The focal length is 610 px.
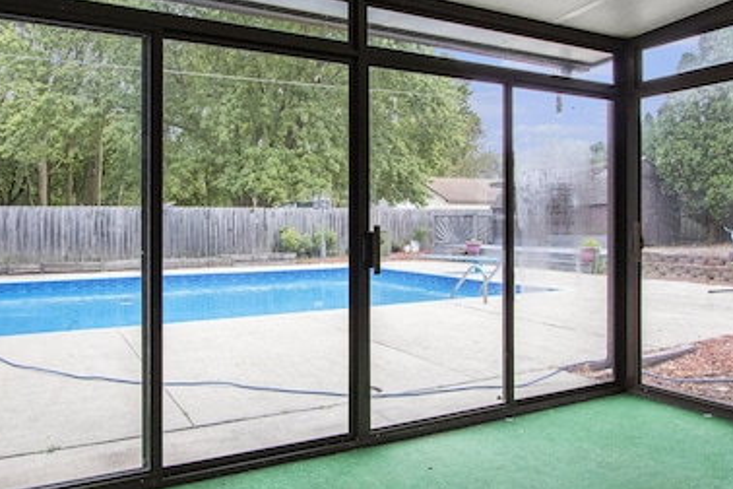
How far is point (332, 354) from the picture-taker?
3866 millimetres

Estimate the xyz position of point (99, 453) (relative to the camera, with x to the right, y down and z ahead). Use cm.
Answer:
(-132, 103, 295)

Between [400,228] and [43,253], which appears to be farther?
[400,228]

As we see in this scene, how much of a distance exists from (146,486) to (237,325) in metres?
1.33

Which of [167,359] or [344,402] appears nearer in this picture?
[167,359]

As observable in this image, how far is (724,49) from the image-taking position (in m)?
3.95

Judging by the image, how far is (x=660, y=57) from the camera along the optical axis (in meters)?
4.31

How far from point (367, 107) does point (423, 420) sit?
1.82 meters

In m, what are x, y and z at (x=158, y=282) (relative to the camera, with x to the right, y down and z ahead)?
(-0.97, 0.17, 2.76)

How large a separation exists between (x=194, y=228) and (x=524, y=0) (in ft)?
7.70

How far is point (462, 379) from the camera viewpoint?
14.4 feet

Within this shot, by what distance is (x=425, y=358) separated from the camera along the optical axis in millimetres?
4639

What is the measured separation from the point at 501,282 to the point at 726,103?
5.78 ft

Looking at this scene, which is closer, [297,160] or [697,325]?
[297,160]

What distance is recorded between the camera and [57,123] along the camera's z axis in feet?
8.67

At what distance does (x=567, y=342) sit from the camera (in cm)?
454

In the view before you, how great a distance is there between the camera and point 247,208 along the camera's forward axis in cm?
322

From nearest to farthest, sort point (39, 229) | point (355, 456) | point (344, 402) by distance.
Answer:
point (39, 229) < point (355, 456) < point (344, 402)

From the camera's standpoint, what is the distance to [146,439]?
277 cm

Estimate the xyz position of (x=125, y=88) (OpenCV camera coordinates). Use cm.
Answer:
(-113, -73, 276)

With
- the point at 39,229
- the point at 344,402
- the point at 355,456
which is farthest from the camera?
the point at 344,402

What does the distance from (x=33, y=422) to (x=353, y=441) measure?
5.47ft

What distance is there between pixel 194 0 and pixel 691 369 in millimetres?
3834
